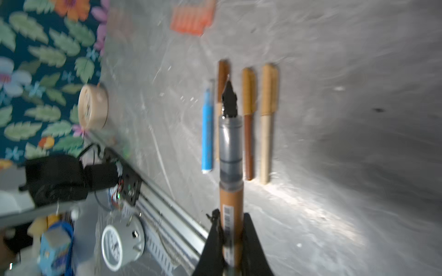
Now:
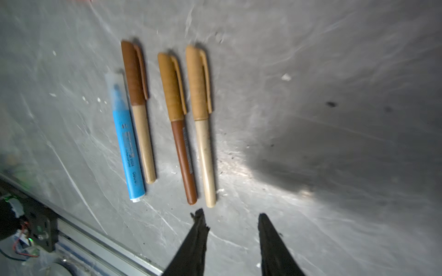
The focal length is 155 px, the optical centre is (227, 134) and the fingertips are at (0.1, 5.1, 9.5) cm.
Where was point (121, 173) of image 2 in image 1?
[196, 152]
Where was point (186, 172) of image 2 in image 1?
[247, 154]
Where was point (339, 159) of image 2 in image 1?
[384, 156]
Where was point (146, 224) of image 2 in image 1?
[207, 194]
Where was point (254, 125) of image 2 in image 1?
[309, 123]
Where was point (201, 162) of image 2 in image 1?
[260, 148]
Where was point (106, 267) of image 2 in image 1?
[168, 226]
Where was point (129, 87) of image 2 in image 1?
[218, 90]
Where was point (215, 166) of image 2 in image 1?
[271, 153]
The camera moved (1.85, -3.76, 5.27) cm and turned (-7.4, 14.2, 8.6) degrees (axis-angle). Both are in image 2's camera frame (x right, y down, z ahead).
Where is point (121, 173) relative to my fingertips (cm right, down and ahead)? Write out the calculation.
Match in image 1: (196, 152)
Lens distortion: small
Corrected for the turn = (196, 152) rotated by (7.4, -14.2, -8.6) degrees = (155, 140)
Disparity in x = 155 − 121 = 34 px
Pixels from centre = 155 − 227 = -72 px
Depth = (focal length × move right − pixels from centre × move ahead) / disparity = (155 × 1.85 − (-72) × 5.27) / 34 = (286.75 − (-379.44)) / 34 = 666.19 / 34 = 19.6 cm
Right of the camera ≈ -13.5 cm
Down from the camera ≈ 4.6 cm
Offset = (right, down, depth) − fingertips = (-13.5, 4.6, 19.6) − (0.1, 5.1, 9.5) = (-13.6, -0.5, 10.1) cm
Between the fingers? no
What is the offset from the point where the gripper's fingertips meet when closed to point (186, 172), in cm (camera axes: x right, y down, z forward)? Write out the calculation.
Match in image 1: (247, 154)
Lens distortion: small
Corrected for the turn = (247, 154) rotated by (7.4, -14.2, -8.6) degrees = (210, 134)
Disparity in y = 134 − 172 = -38 px
Pixels from centre = 134 − 134 = 0 px
Depth = (focal length × move down − pixels from centre × move ahead) / disparity = (155 × (-3.76) − 0 × 5.27) / (-38) = (-582.8 − 0) / (-38) = -582.8 / (-38) = 15.3 cm
Right of the camera ≈ -4.1 cm
Down from the camera ≈ 3.5 cm
Offset = (right, down, depth) − fingertips = (-4.1, 3.5, 15.3) − (0.1, 5.1, 9.5) = (-4.2, -1.6, 5.8) cm
Between the fingers? no
